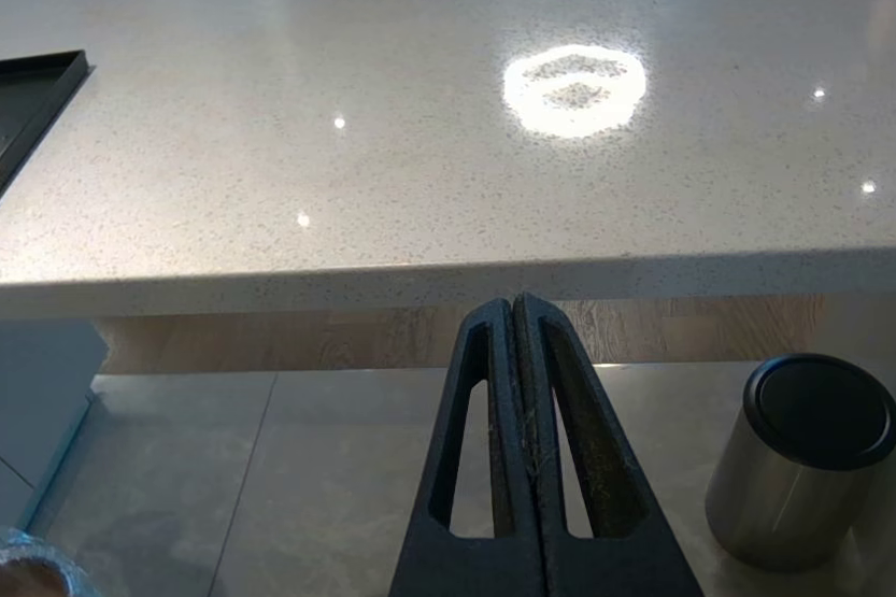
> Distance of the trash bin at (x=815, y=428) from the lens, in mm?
937 mm.
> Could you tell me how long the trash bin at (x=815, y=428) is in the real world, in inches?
13.8 in, roughly.
